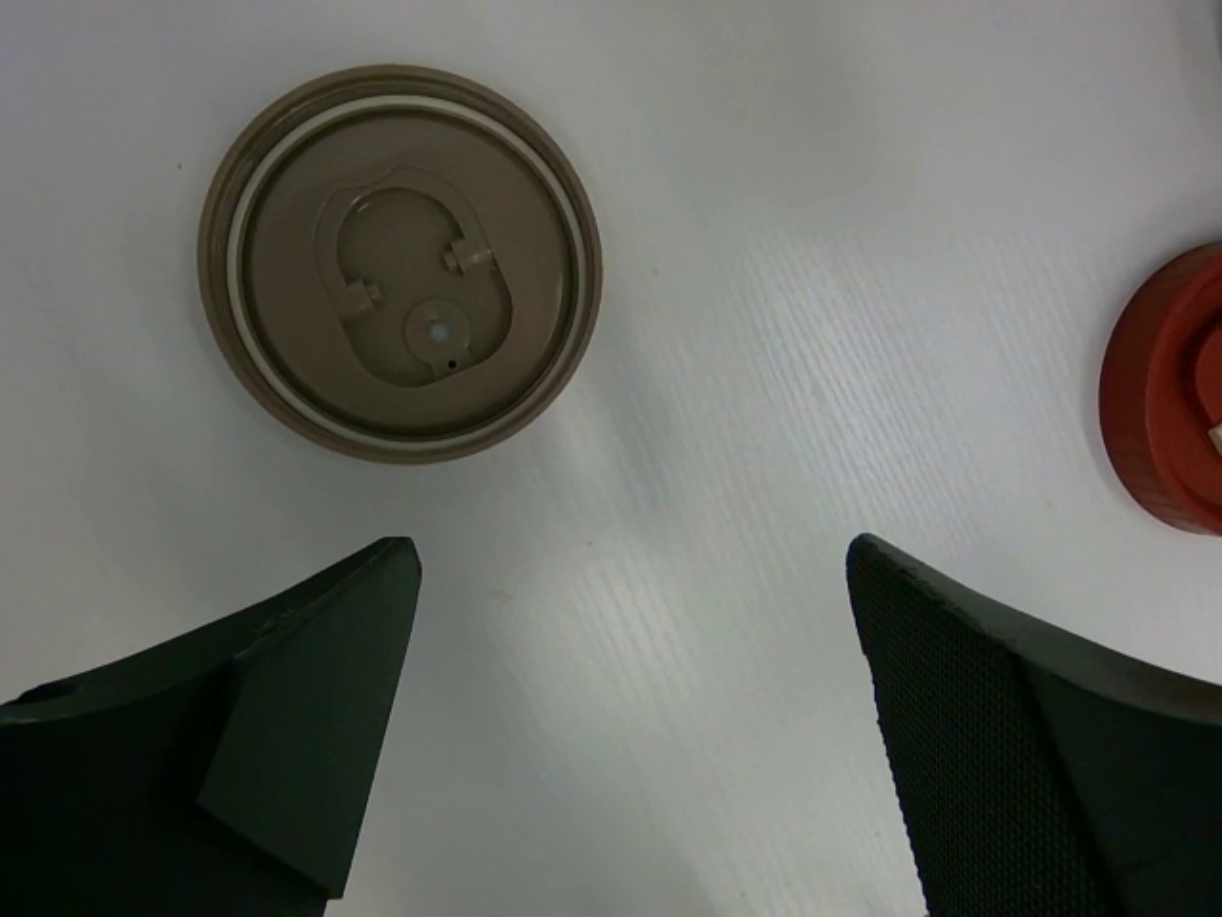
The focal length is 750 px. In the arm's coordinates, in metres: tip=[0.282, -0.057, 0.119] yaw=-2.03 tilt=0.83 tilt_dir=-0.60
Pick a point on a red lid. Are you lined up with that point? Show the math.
Red lid: pixel (1159, 383)
Spot straight below the gripper: (581, 501)
Offset right in the picture ≈ 0.210 m
Offset up in the picture ≈ 0.042 m
Picture right, in the arm's axes = (cos(yaw), sin(yaw)) = (cos(-2.03), sin(-2.03)) = (-0.443, -0.896)
Picture up, in the arm's axes = (-sin(yaw), cos(yaw)) = (0.896, -0.443)
Move = offset right × picture right + offset up × picture up = 0.210 × (-0.443, -0.896) + 0.042 × (0.896, -0.443) = (-0.055, -0.207) m
Goal = tip + move = (0.282, -0.057) + (-0.055, -0.207) = (0.227, -0.264) m
Distance to move = √((-0.055)² + (-0.207)²) = 0.214 m
Lined up (within 0.02 m)? 0.214 ≥ 0.02, so no
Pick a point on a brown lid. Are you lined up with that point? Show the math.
Brown lid: pixel (401, 262)
Spot straight below the gripper: (581, 501)
Offset right in the picture ≈ -0.057 m
Offset up in the picture ≈ 0.077 m
Picture right, in the arm's axes = (cos(yaw), sin(yaw)) = (cos(-2.03), sin(-2.03)) = (-0.443, -0.896)
Picture up, in the arm's axes = (-sin(yaw), cos(yaw)) = (0.896, -0.443)
Move = offset right × picture right + offset up × picture up = -0.057 × (-0.443, -0.896) + 0.077 × (0.896, -0.443) = (0.094, 0.017) m
Goal = tip + move = (0.282, -0.057) + (0.094, 0.017) = (0.376, -0.040) m
Distance to move = √(0.094² + 0.017²) = 0.096 m
Lined up (within 0.02 m)? 0.096 ≥ 0.02, so no
